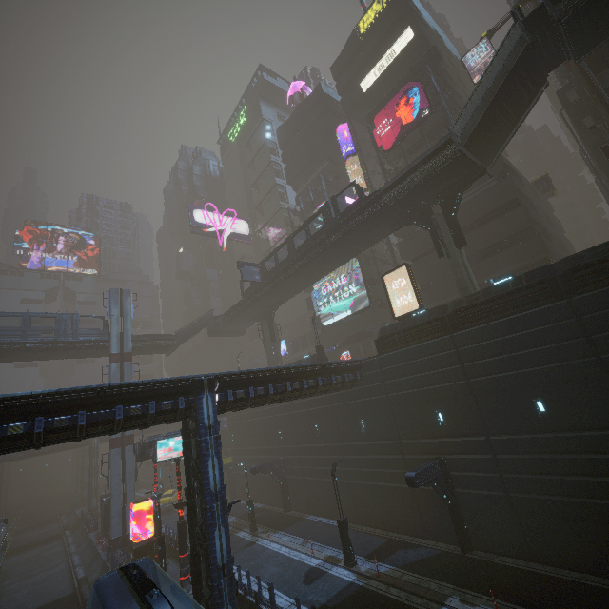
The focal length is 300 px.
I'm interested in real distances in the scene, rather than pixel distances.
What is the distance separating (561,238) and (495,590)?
3260 centimetres

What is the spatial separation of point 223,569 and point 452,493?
13.2m

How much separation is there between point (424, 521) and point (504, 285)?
15868 mm

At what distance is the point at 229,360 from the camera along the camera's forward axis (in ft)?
246

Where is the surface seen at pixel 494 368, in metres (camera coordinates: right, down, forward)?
(10.59, 3.58, 16.98)

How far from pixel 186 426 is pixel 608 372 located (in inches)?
826

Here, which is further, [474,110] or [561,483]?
[474,110]

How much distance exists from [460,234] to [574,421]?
44.2 ft

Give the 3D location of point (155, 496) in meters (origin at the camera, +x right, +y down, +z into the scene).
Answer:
(-12.22, 15.73, 24.98)

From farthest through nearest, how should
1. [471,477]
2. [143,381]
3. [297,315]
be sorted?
[297,315], [471,477], [143,381]

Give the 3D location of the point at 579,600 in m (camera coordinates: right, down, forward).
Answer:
(11.24, 12.10, 12.43)

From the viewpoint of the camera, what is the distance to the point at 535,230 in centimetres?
2608

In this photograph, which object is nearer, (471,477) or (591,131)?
(471,477)

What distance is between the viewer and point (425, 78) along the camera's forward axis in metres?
34.2

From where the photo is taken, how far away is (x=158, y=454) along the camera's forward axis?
69.3 ft

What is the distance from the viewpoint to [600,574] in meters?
13.6

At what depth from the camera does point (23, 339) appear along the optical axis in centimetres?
3083

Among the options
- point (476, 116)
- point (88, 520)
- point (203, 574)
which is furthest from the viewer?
point (88, 520)

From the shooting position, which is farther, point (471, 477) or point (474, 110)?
point (474, 110)

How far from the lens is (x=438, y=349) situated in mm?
19484

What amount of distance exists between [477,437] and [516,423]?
7.56ft

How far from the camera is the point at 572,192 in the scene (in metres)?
69.8

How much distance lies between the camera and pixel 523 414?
1602cm
